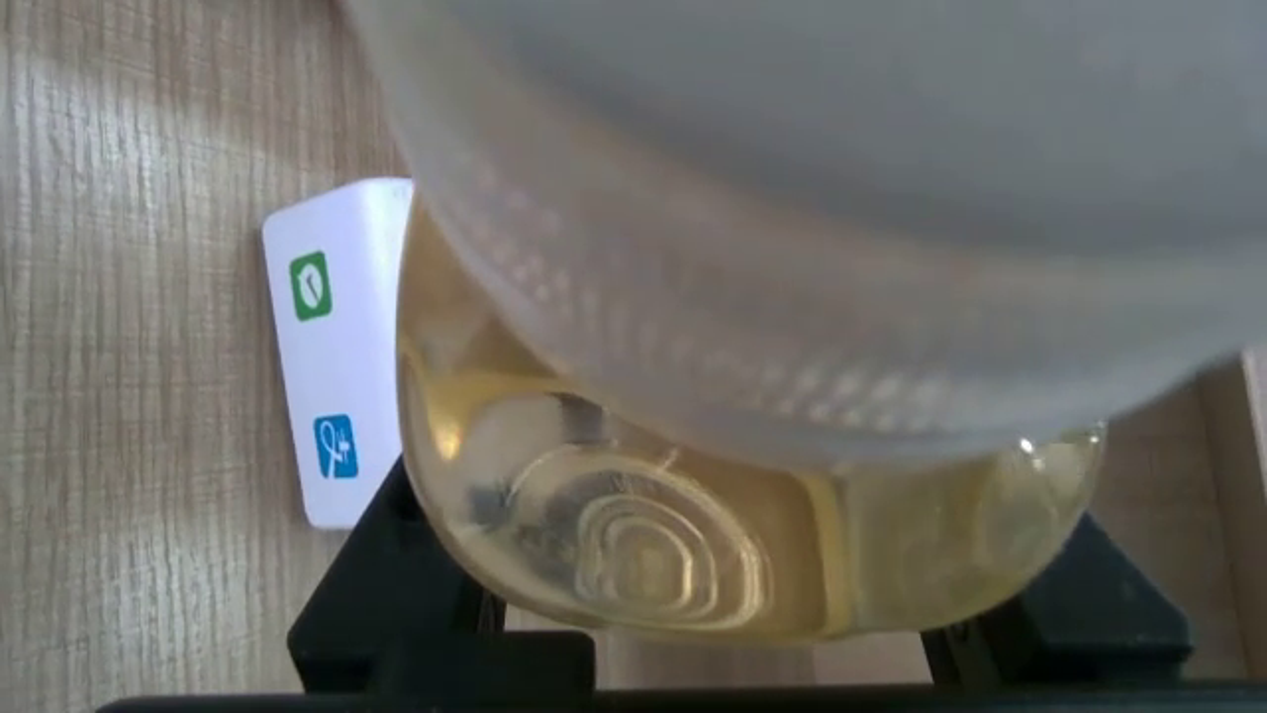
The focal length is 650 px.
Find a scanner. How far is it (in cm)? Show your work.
Location: (337, 357)
Endpoints: (324, 527), (337, 189)
Apparent span = sqrt((337 - 324)^2 + (527 - 189)^2) = 338 px
Actual span: about 9.4 cm
Distance from the camera = focal length * actual span / apparent span = 650 * 9.4 / 338 = 18.1 cm
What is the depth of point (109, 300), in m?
0.162
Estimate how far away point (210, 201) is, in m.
0.183
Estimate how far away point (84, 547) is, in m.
0.152
